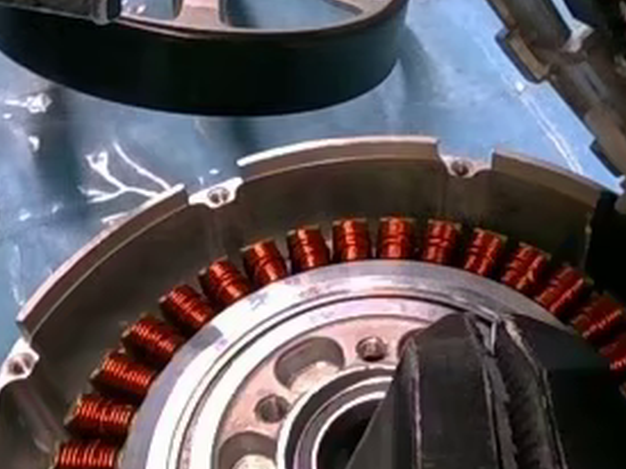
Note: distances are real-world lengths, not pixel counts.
- How far do you reckon the spot at (533,224) is from the spot at (506,247)? Tell me briefly.
- My estimate is 0.7 cm.
- How far do you reckon the spot at (385,404) is from the spot at (5,467)? Tell me briefly.
- My estimate is 4.9 cm.
- How far do you reckon the spot at (624,301) is from the spot at (561,194)? Tell me briefly.
- My estimate is 1.6 cm.
- Compute the depth of the spot at (319,395) in camera coordinates. Tell me briefly.
- Close to 10.1 cm.
- What distance separates the spot at (5,467) from the camera? Tell me briefly.
- About 10.5 cm.
